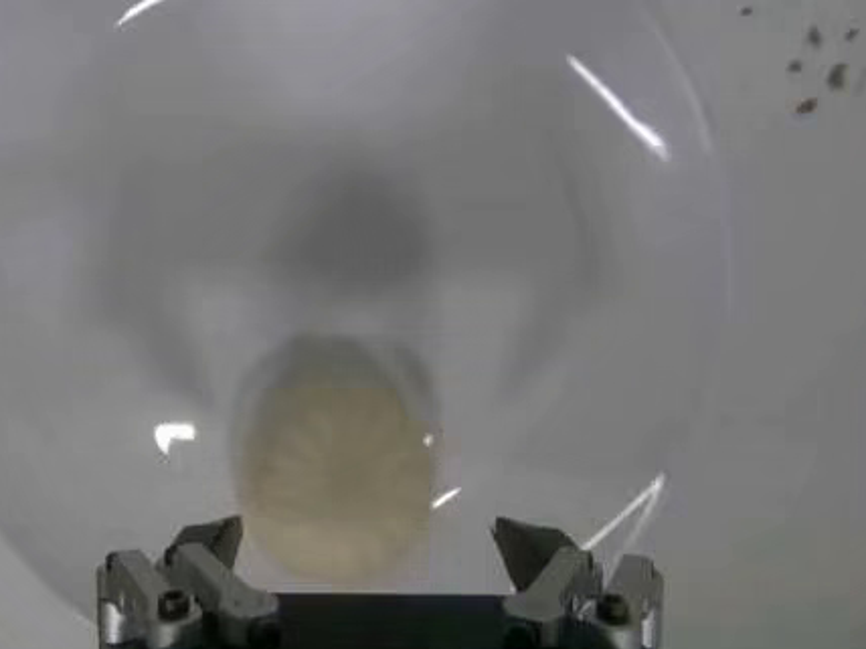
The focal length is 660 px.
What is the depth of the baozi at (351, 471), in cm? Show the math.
Real span ≈ 8.2 cm
Edge pixels: (237, 471), (434, 471)
Span in pixels = 434 - 237 = 197 px
Depth = focal length · real span / span in pixels = 660 · 8.2 / 197 = 27.5 cm
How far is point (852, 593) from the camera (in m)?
0.305
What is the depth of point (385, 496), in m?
0.279
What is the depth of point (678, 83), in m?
0.265
